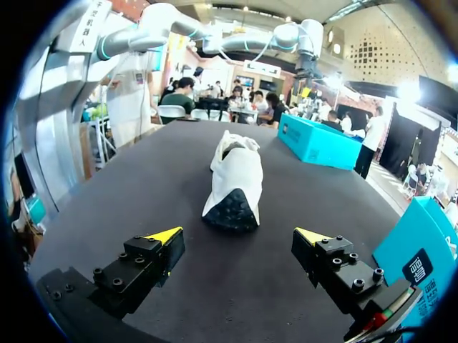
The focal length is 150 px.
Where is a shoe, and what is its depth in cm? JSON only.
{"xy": [232, 179], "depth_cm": 19.6}
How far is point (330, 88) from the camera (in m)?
4.16
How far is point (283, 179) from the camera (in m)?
0.39
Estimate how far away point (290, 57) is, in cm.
443.2
